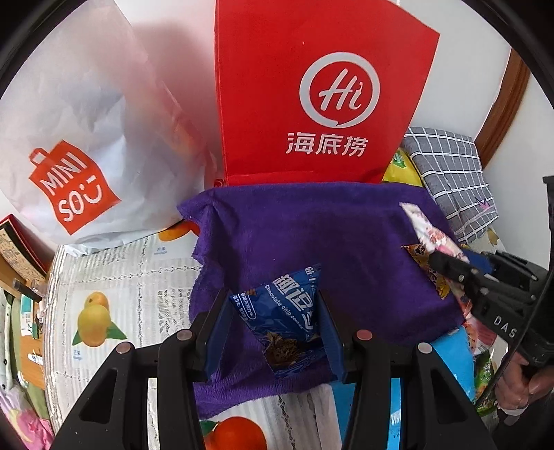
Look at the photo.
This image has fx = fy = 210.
Of the surface at (453,239) and the surface at (143,297), which has the smaller depth?
Answer: the surface at (143,297)
Looking at this photo, is the surface at (205,181) farther from the camera than the surface at (213,414)? True or false?
Answer: true
Is the separation between the surface at (267,104) and the camera under 0.09 m? True or false?
Answer: false
So how far away from us is the surface at (223,91) in this picture?
Answer: roughly 0.141 m
How far does the camera sit from the surface at (413,105)?
Answer: roughly 0.169 m
Tell me the distance between the surface at (223,91) and the surface at (453,239).
Answer: roughly 0.335 m
